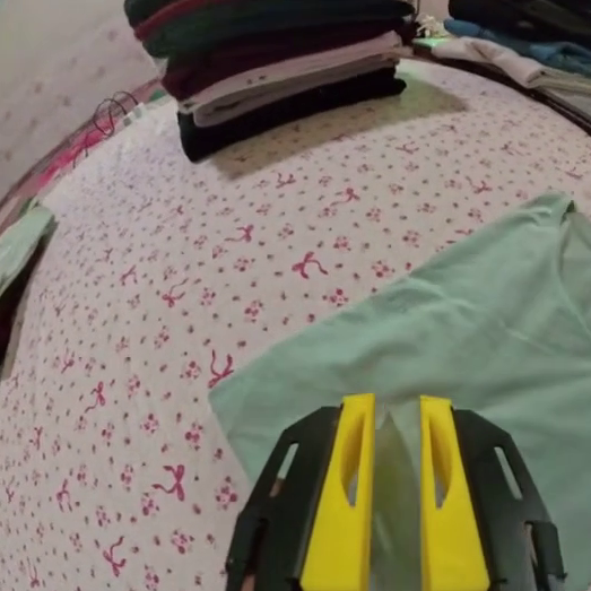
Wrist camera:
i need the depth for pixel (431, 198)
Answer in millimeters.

~336 mm

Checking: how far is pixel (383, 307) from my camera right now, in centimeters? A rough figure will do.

~24 cm

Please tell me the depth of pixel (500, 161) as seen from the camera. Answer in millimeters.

~364 mm

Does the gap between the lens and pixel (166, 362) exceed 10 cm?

Yes

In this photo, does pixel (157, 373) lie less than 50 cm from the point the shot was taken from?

Yes

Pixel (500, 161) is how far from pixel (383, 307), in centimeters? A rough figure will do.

~30 cm

